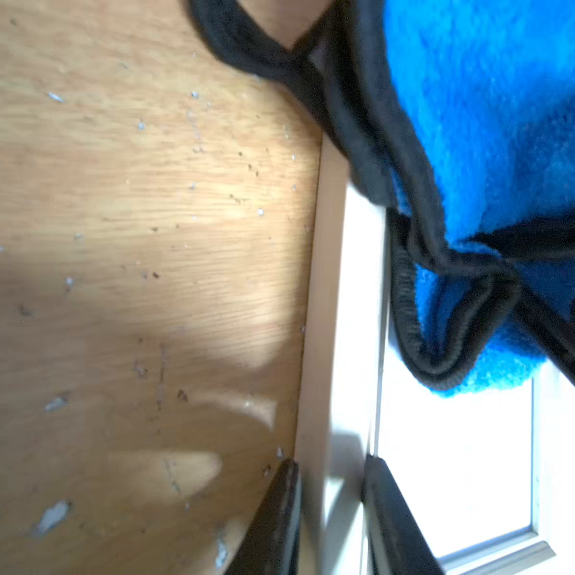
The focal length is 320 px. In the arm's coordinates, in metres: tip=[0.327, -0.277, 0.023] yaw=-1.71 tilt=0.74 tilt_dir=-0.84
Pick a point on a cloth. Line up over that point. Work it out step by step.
Cloth: at (501, 124)
Going straight down, the gripper lands at: (321, 470)
Offset right in the picture ≈ 0.037 m
Offset up in the picture ≈ 0.091 m
Picture right, in the arm's axes = (cos(yaw), sin(yaw)) = (cos(-1.71), sin(-1.71)) = (-0.139, -0.990)
Picture up, in the arm's axes = (-sin(yaw), cos(yaw)) = (0.990, -0.139)
Move = offset right × picture right + offset up × picture up = 0.037 × (-0.139, -0.990) + 0.091 × (0.990, -0.139) = (0.085, -0.049) m
Target = tip + move = (0.327, -0.277) + (0.085, -0.049) = (0.412, -0.326) m
Distance to move = √(0.085² + (-0.049)²) = 0.098 m
Lined up before moving (within 0.02 m)? 0.098 ≥ 0.02, so no
